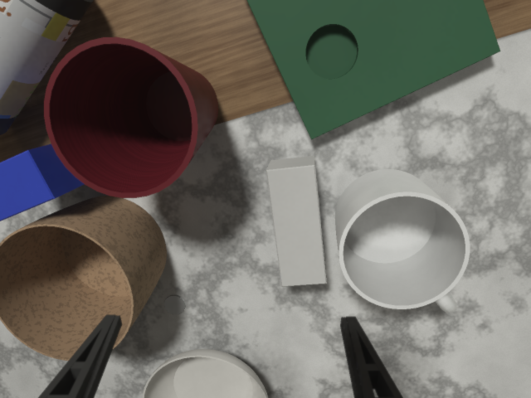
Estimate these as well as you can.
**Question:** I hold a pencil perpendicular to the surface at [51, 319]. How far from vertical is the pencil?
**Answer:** 87 degrees

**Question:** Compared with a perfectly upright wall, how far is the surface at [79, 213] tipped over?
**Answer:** 2 degrees

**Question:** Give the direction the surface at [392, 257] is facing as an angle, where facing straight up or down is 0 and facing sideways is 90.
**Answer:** 1 degree

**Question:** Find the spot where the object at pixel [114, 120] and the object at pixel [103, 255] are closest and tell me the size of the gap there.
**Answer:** 47 mm

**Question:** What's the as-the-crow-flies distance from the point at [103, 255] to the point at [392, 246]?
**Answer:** 241 mm

